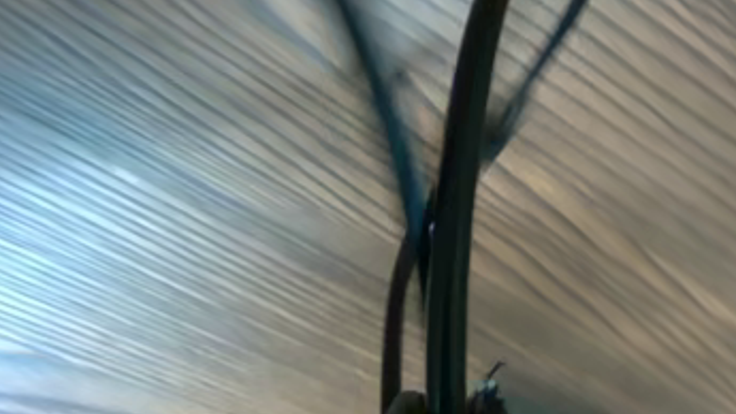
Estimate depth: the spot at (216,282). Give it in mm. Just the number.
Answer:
268
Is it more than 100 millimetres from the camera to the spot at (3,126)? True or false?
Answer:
True.
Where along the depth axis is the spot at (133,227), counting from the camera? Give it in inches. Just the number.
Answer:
9.9
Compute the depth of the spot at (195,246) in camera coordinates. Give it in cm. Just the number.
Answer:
25.9
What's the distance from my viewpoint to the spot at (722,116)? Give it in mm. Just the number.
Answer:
269
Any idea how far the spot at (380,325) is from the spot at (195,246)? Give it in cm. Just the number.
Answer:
8.2
